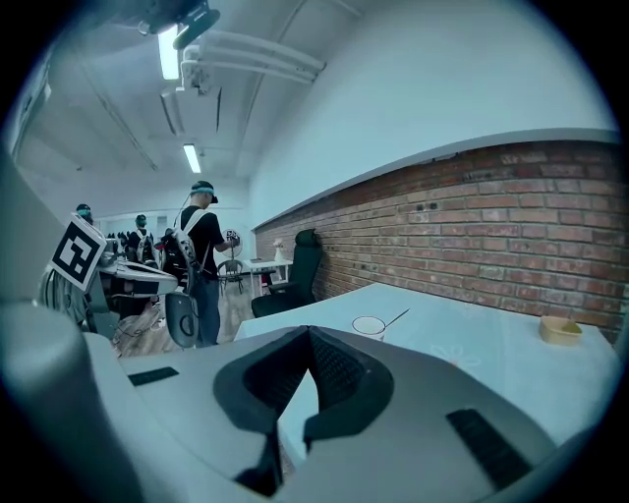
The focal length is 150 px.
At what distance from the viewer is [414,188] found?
0.658 m

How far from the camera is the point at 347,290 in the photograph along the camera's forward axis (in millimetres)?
1155

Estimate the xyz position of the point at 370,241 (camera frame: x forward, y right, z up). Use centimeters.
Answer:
(94.4, 37.6, 8.4)

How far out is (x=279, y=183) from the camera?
74.59 inches

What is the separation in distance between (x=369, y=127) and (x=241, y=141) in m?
2.937

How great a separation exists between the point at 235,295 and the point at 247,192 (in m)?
2.957

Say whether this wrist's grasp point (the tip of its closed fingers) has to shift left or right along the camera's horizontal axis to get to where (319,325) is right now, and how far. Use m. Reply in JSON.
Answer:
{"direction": "right", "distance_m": 0.030}

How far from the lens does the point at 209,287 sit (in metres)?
1.010

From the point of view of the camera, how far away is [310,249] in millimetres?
1391

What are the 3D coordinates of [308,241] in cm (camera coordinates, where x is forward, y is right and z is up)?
(138.2, -4.6, 11.8)

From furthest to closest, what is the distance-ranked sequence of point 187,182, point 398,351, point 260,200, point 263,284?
point 187,182
point 260,200
point 263,284
point 398,351

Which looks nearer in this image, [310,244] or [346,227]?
[346,227]

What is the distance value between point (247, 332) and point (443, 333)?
2.069 feet

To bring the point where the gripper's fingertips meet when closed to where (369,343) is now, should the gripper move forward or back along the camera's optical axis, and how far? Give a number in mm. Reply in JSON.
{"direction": "back", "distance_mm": 26}

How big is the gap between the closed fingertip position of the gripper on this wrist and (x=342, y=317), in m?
0.469

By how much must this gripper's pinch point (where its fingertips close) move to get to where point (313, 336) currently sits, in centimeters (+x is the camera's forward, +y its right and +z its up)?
(-0.9, 0.7, -0.6)

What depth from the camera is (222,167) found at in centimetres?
326.3

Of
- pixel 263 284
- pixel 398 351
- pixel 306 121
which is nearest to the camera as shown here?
pixel 398 351

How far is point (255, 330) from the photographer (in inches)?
17.74

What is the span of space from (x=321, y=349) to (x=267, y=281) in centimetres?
154.6

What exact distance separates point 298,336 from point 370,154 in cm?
93.1

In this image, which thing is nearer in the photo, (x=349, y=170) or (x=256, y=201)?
(x=349, y=170)

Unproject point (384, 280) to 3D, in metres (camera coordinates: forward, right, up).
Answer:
(0.864, 0.444, -0.165)

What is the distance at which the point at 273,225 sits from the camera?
263.0 centimetres

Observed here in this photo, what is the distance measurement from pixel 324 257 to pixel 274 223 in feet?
5.106

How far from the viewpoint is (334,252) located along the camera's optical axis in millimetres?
1261

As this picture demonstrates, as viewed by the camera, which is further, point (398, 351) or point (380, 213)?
point (380, 213)
